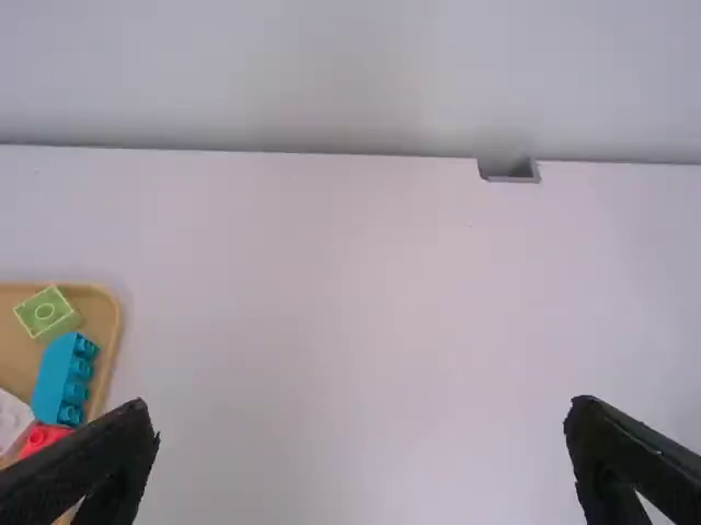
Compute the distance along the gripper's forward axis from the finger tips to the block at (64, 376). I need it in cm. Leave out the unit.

15.7

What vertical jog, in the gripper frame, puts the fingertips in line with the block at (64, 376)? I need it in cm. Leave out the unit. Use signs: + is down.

12.3

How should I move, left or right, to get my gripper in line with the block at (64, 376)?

left

